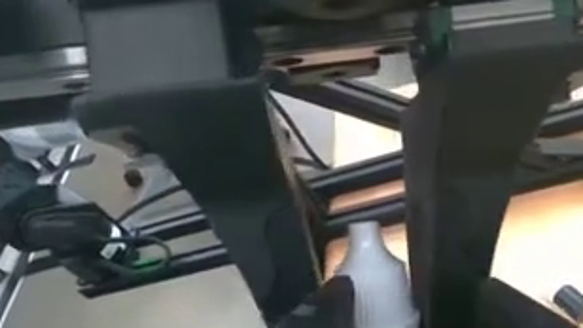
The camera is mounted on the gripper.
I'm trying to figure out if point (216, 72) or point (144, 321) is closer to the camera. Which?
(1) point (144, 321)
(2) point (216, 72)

2

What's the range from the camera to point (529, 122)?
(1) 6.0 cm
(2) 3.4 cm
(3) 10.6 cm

3

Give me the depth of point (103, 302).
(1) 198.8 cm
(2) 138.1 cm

1

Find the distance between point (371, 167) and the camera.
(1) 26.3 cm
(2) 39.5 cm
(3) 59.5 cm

3

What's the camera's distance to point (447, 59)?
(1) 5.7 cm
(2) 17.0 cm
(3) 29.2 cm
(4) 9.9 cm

4

